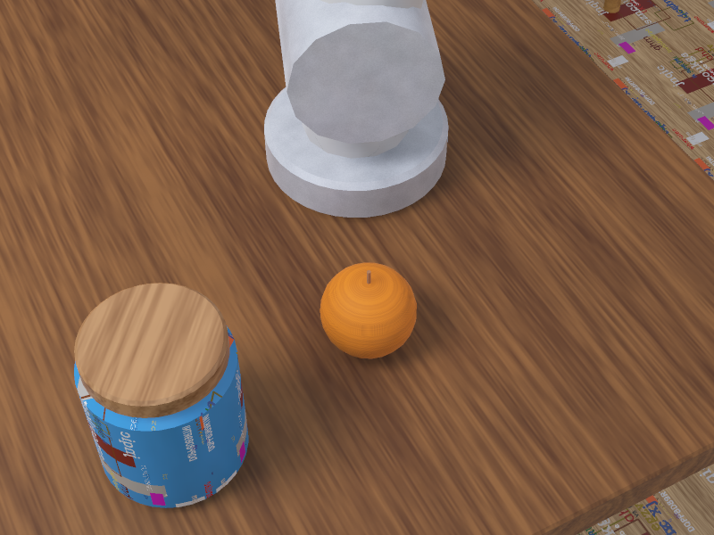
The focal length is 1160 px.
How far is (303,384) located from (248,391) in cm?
3.5

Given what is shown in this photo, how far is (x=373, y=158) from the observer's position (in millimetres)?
800

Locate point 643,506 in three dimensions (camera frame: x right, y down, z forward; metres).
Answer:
(0.347, 0.290, 1.399)

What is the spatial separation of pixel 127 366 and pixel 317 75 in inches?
8.99

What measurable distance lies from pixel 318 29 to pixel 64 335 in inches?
10.02

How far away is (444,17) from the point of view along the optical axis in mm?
956

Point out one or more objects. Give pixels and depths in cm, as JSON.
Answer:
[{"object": "jar", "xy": [162, 394], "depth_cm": 58.7}]

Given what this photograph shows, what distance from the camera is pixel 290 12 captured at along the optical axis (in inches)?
28.99

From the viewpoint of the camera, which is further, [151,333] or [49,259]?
[49,259]

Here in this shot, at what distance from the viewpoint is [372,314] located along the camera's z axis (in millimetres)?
694

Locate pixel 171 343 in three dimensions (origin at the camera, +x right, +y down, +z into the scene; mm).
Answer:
(-97, 40, 608)

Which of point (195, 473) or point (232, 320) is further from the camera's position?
point (232, 320)

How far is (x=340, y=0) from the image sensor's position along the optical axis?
0.705 metres

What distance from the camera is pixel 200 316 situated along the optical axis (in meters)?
0.619

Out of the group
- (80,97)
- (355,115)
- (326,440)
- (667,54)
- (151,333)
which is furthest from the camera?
(667,54)

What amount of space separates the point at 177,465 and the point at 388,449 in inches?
5.25

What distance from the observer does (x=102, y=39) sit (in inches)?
36.91

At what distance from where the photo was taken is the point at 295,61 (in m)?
0.708
